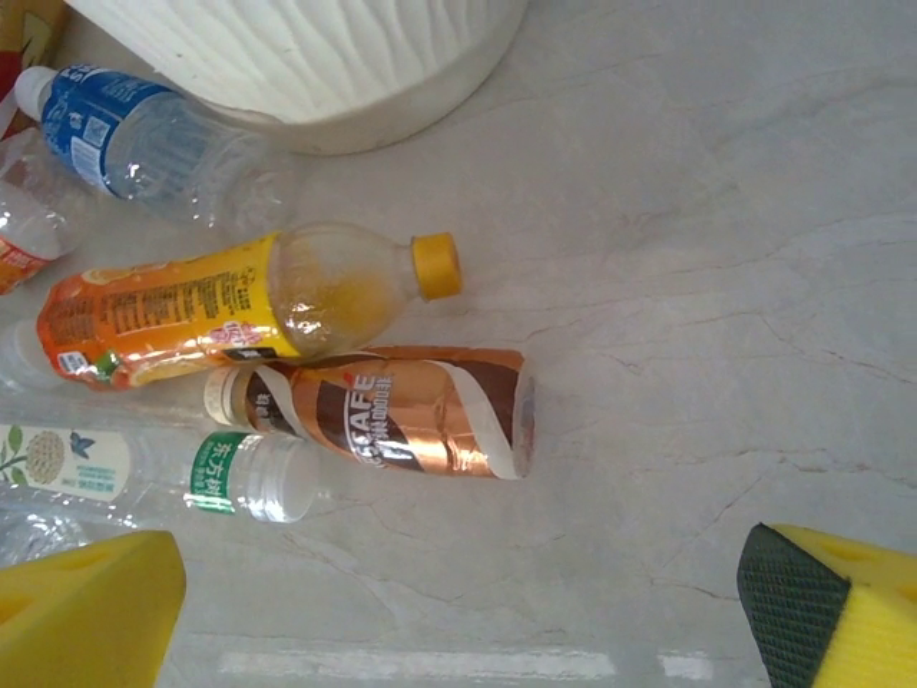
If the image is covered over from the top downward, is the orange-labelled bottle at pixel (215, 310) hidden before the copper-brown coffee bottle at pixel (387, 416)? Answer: yes
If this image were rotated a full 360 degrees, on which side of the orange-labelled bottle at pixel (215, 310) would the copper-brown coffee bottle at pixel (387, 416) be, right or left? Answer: right
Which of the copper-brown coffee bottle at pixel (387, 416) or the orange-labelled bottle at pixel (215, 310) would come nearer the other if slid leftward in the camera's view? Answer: the copper-brown coffee bottle
